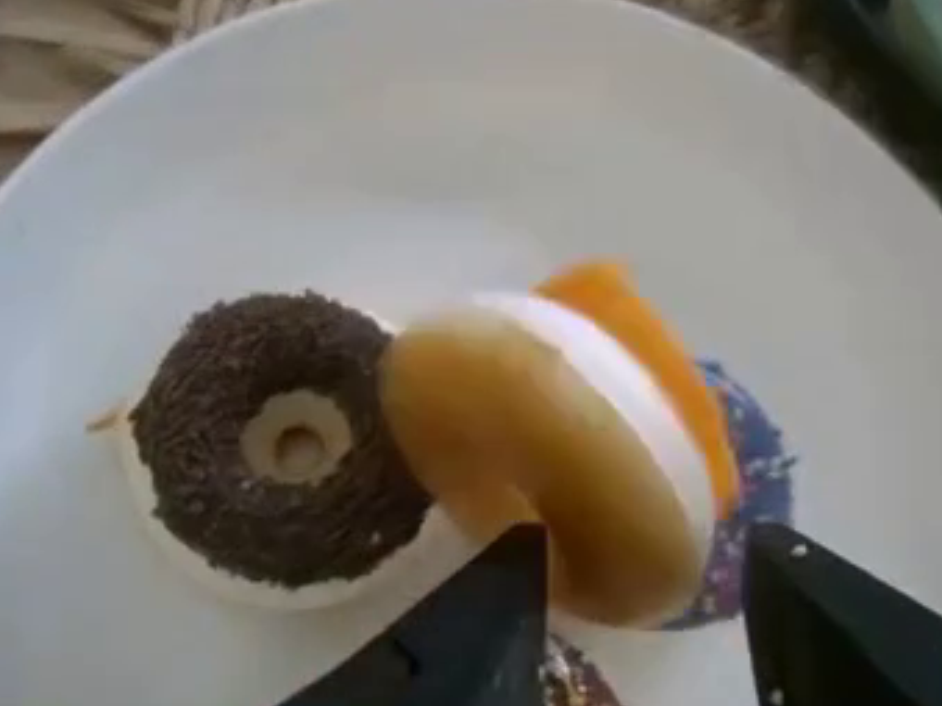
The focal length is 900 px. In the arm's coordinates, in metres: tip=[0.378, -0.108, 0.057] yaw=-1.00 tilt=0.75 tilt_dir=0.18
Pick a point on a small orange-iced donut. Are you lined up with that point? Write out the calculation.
Small orange-iced donut: at (571, 457)
Going straight down, the gripper lands at: (619, 563)
Error right in the image: about -0.009 m
Error up in the image: about 0.010 m
Image right, in the arm's axes = (cos(yaw), sin(yaw)) = (cos(-1.00), sin(-1.00)) = (0.540, -0.841)
Image up, in the arm's axes = (-sin(yaw), cos(yaw)) = (0.841, 0.540)
Move = error right * image right + error up * image up = -0.009 * (0.540, -0.841) + 0.010 * (0.841, 0.540) = (0.004, 0.013) m
Goal = tip + move = (0.378, -0.108) + (0.004, 0.013) = (0.382, -0.095) m
Distance to move = sqrt(0.004^2 + 0.013^2) = 0.014 m
Lined up (within 0.02 m)? 0.014 < 0.02, so yes
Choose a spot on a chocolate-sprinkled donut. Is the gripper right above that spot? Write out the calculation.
Chocolate-sprinkled donut: at (273, 440)
Going straight down, the gripper lands at: (619, 563)
Error right in the image: about -0.041 m
Error up in the image: about 0.020 m
Image right, in the arm's axes = (cos(yaw), sin(yaw)) = (cos(-1.00), sin(-1.00)) = (0.540, -0.841)
Image up, in the arm's axes = (-sin(yaw), cos(yaw)) = (0.841, 0.540)
Move = error right * image right + error up * image up = -0.041 * (0.540, -0.841) + 0.020 * (0.841, 0.540) = (-0.005, 0.045) m
Goal = tip + move = (0.378, -0.108) + (-0.005, 0.045) = (0.373, -0.063) m
Distance to move = sqrt((-0.005)^2 + 0.045^2) = 0.045 m
Lined up (within 0.02 m)? 0.045 >= 0.02, so no
